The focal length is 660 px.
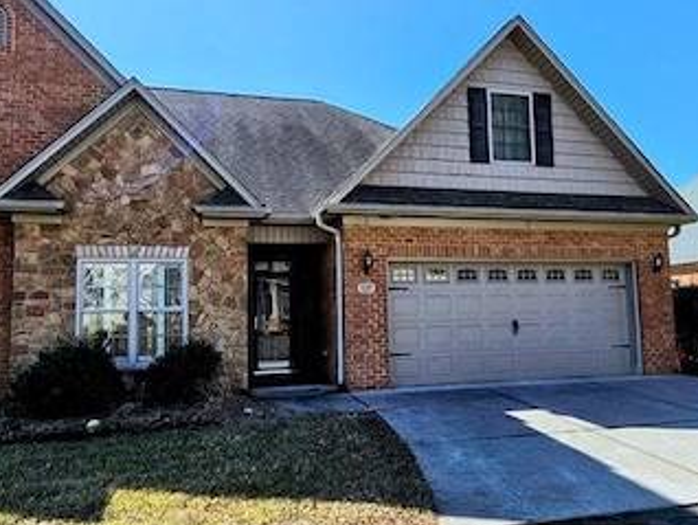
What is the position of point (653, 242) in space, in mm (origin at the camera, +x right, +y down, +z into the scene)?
(6141, -391, 13132)

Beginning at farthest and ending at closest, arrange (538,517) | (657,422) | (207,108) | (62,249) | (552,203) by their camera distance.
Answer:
1. (207,108)
2. (552,203)
3. (62,249)
4. (657,422)
5. (538,517)

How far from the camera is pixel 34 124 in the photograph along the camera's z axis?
1210cm

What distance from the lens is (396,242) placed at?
38.6 feet

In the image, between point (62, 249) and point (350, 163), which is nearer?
point (62, 249)

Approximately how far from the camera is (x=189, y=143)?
11.2 meters

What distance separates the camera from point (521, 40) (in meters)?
13.0

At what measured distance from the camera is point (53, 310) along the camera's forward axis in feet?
34.5

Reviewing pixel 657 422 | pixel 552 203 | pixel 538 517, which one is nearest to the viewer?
pixel 538 517

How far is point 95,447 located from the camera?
7811 mm

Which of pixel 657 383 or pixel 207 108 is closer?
pixel 657 383

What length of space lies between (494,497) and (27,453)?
5.28m

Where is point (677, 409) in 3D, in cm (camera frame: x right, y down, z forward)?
(485, 218, 954)

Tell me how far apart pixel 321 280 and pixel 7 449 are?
6.65 metres

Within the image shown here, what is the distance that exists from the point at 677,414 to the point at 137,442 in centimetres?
738

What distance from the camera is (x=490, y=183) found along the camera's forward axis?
12598 millimetres

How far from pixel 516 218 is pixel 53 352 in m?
8.16

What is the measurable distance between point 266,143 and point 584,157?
6873 millimetres

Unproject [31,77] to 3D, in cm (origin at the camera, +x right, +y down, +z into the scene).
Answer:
(-579, -336, 1222)

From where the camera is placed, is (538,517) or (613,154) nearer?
(538,517)

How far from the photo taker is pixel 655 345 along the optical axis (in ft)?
42.2

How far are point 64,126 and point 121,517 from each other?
29.1 ft

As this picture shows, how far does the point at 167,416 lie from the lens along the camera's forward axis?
9.25 metres
